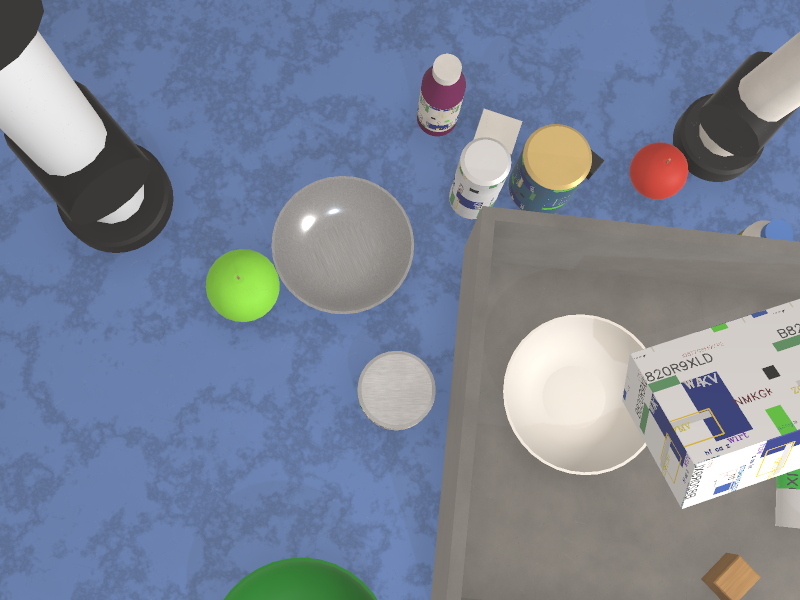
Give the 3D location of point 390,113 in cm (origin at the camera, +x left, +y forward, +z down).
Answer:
(1.1, 114.1, -22.1)

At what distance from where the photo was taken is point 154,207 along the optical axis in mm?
1071

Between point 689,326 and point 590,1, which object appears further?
point 590,1

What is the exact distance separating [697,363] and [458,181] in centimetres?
31.1

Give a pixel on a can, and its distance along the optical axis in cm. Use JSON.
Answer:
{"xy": [550, 169], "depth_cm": 102.0}

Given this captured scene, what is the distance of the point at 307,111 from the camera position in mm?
1137

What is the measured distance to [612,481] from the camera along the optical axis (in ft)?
3.501

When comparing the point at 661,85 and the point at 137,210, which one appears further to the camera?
the point at 661,85

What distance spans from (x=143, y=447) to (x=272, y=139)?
1.247 feet

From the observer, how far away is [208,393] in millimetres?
1070

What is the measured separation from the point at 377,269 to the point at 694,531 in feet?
1.493

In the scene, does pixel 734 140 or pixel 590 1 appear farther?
pixel 590 1

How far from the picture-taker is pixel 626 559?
105.2 centimetres

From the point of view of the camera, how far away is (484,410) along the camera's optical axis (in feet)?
3.530

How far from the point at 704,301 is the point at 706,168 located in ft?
0.502

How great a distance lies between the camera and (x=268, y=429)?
3.495 ft

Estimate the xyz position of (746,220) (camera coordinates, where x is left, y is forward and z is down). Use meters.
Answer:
(-0.407, 1.134, -0.093)

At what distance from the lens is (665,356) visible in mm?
924
